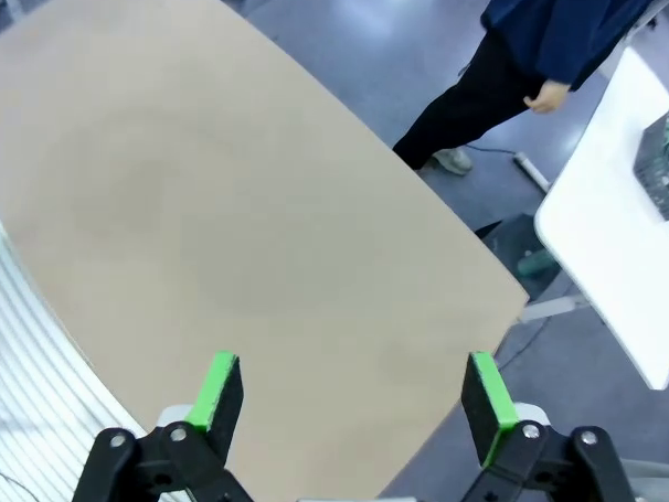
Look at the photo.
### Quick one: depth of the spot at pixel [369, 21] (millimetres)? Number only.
1999

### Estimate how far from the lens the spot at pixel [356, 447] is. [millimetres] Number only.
537

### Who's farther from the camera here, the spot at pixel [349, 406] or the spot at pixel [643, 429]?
spot at pixel [643, 429]

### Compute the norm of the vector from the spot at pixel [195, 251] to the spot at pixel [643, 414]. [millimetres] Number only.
2549

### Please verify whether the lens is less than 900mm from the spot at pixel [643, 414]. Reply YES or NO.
NO

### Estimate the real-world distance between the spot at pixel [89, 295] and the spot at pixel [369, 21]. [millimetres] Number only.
2091

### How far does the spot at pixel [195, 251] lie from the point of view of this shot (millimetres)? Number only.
564

